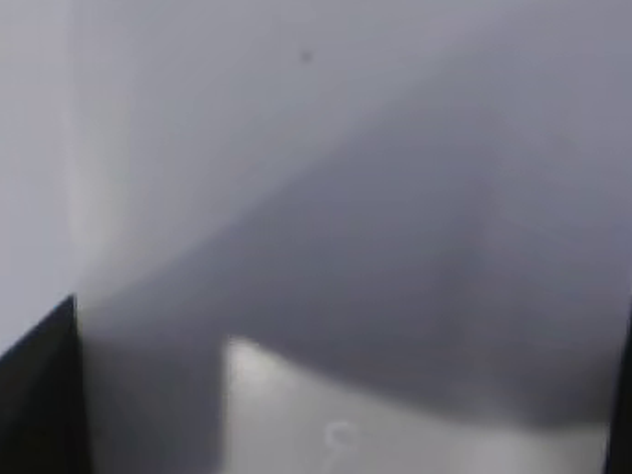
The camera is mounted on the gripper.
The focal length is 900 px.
Prompt: Need depth of the spot at pixel (x=517, y=28) from the camera. Round it. Write numbers in words.
Response: nine centimetres

Prompt: What's the length of the vector from the spot at pixel (x=517, y=28) to the spot at pixel (x=79, y=68)? Round it. Write numbers in words.
Response: five centimetres

Prompt: Let me know the depth of the spot at pixel (x=79, y=68). Round it. Write numbers in words.
Response: nine centimetres

Prompt: From this vantage point, how far off is the spot at pixel (x=548, y=432)? Round it. Write numbers in words.
Response: ten centimetres

Prompt: Which one is more in the foreground, the spot at pixel (x=294, y=394) or the spot at pixel (x=57, y=248)?
Response: the spot at pixel (x=294, y=394)

Prompt: Depth estimate for the spot at pixel (x=320, y=283), please. Round it. Write numbers in words.
Response: ten centimetres

Prompt: From the camera, how far is the spot at pixel (x=349, y=13)? Round it. Write numbers in words.
Response: nine centimetres

